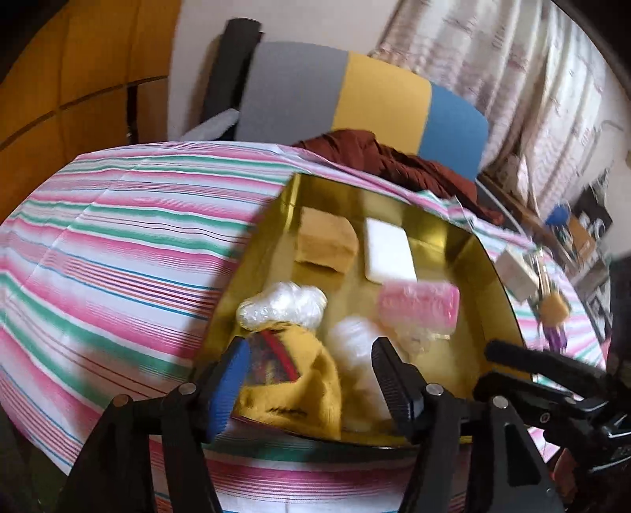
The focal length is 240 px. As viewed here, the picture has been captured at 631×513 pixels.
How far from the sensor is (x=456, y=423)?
0.184 ft

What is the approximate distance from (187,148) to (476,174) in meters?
1.20

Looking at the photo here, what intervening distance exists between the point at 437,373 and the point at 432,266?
15.4cm

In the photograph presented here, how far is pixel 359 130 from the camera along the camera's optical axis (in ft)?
1.83

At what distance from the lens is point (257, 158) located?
40.2cm

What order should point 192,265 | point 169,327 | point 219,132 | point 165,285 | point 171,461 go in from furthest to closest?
point 219,132 > point 192,265 > point 165,285 > point 169,327 > point 171,461

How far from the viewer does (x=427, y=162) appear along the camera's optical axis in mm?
576

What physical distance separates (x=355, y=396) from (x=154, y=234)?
263mm

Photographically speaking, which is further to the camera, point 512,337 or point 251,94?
point 251,94

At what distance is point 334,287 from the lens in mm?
235

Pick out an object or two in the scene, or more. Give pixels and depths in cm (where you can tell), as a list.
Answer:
- maroon garment [391, 158]
- tan sponge [325, 239]: 22.8 cm
- white bar [389, 249]: 26.5 cm
- clear plastic wad [282, 304]
- pink wrapped roll [418, 302]: 16.4 cm
- yellow knit cloth [304, 391]: 12.2 cm

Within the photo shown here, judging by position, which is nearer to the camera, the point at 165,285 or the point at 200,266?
the point at 165,285

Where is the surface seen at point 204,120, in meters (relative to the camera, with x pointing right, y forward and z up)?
(-0.473, 0.844, 0.692)

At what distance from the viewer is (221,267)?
0.23 meters

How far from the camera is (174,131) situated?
1.03m

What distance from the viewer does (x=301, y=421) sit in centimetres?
11.4

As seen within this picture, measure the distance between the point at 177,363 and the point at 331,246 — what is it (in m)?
0.17

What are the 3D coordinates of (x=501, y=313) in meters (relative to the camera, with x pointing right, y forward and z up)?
(0.217, 0.210, -0.042)
